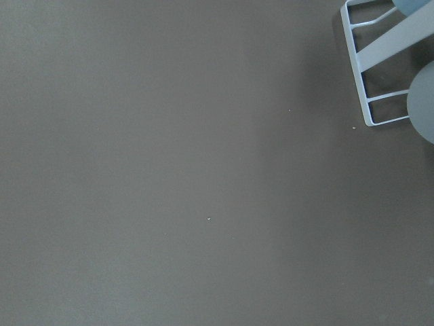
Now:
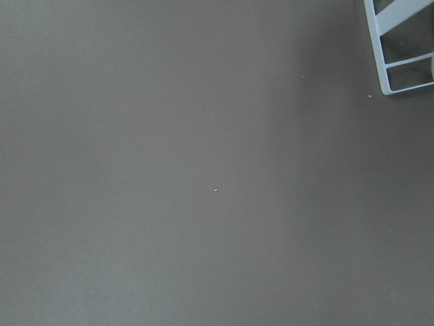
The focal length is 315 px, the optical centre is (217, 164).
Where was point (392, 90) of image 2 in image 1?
[374, 123]
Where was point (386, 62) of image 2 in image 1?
[367, 97]
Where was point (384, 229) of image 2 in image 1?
[371, 254]
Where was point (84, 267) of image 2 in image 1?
[84, 295]
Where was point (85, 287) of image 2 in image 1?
[85, 314]
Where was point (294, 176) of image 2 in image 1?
[284, 204]
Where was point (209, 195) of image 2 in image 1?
[203, 224]
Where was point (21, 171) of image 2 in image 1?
[23, 203]
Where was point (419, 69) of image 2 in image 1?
[400, 102]
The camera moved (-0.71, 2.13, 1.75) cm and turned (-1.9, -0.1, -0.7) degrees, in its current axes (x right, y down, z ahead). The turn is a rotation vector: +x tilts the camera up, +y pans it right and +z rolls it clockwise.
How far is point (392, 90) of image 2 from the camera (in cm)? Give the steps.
Match in image 1: (374, 123)
Lens distortion: small
Corrected for the turn = (374, 123) rotated by (1.9, 0.1, 0.7) degrees = (376, 114)
Shift in y = 114 - 90 = 24 px
Pixels from centre = 114 - 164 = -50 px
Depth = (focal length * move down - pixels from centre * move ahead) / shift = (315 * 2.13 - (-50) * 1.75) / 24 = (670.95 - (-87.5)) / 24 = 758.45 / 24 = 31.6 cm
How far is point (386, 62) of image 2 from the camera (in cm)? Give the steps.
Match in image 1: (367, 97)
Lens distortion: small
Corrected for the turn = (367, 97) rotated by (1.9, 0.1, 0.7) degrees = (370, 88)
Shift in y = 88 - 62 = 26 px
Pixels from centre = 88 - 164 = -76 px
Depth = (focal length * move down - pixels from centre * move ahead) / shift = (315 * 2.13 - (-76) * 1.75) / 26 = (670.95 - (-133)) / 26 = 803.95 / 26 = 30.9 cm
